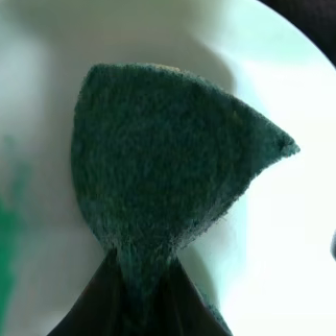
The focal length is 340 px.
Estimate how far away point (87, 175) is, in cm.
9.3
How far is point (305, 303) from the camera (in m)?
0.136
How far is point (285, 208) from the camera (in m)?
0.135
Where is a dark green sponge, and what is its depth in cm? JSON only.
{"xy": [169, 169], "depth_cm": 8.5}
